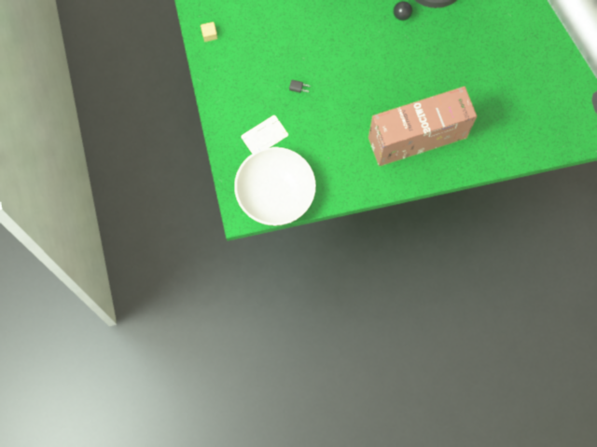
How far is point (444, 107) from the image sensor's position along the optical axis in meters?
2.303

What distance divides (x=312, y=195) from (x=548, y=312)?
946 mm

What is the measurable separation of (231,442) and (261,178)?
0.833 metres

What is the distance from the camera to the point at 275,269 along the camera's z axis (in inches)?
118.99

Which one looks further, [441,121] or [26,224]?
[441,121]

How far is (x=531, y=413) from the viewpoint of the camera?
2933 millimetres

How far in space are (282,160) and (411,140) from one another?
28.1 cm

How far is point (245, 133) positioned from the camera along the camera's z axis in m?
2.437

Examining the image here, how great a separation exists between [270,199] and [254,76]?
0.279 metres

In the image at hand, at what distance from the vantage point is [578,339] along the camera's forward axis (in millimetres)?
2979

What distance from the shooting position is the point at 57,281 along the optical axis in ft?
9.886

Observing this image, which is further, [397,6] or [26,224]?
[397,6]

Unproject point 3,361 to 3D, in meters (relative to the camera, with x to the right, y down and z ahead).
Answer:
(-0.766, 0.359, 2.963)

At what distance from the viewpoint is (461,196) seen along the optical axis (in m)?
3.071

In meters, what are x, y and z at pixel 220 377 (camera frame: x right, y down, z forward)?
(-0.201, 0.399, 2.954)

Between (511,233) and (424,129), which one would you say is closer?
(424,129)

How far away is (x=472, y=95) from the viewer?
2460 millimetres
